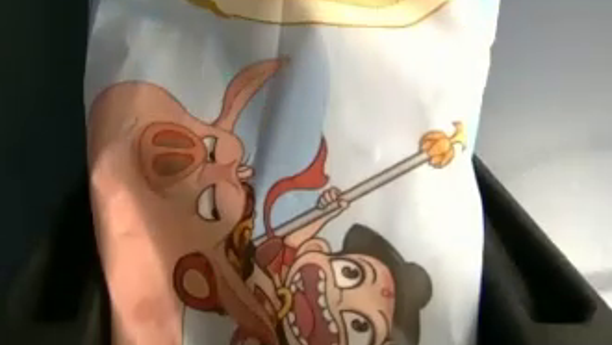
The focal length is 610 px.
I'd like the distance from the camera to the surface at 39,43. Somewhere near 21.0 cm.
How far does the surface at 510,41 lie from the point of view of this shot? The surface at 510,41 sits about 20.7 cm away.
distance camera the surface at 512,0 It's about 21.0 cm away.
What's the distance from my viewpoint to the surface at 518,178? Depth: 20.2 cm.
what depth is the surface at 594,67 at Roughly 21.1 cm from the viewpoint.
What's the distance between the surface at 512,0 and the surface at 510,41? Somewhere around 1.5 cm.
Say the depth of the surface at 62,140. 20.7 cm from the camera.
